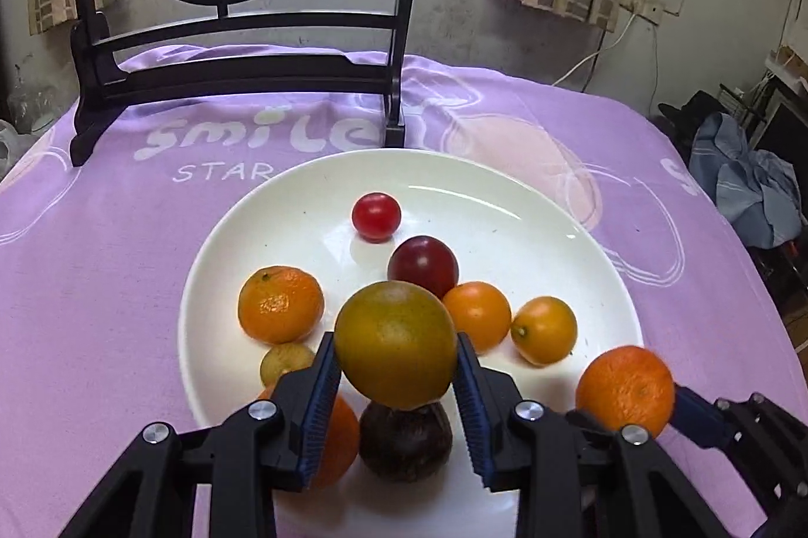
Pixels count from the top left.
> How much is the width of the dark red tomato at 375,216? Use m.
0.029 m
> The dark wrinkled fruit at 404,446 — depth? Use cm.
13.1 cm
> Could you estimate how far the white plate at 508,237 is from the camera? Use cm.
24.8 cm
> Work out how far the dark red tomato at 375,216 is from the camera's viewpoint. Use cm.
21.9 cm
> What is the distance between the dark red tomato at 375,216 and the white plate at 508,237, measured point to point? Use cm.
9.8 cm
